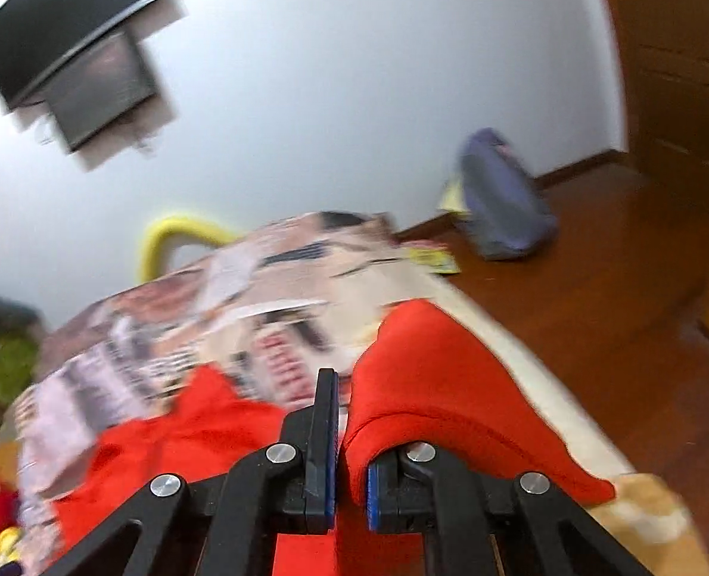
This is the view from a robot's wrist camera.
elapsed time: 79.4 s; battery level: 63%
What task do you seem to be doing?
I seem to be handling a piece of red cloth on a bed, perhaps to fold or move it.

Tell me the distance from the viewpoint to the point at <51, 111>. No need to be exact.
That's 81 centimetres.

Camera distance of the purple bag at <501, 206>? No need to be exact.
Close to 119 centimetres.

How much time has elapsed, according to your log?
79.4 seconds

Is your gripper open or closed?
It's mostly closed, with red fabric between its jaws.

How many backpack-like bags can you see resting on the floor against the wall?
There is one.

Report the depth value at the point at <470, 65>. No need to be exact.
About 118 centimetres.

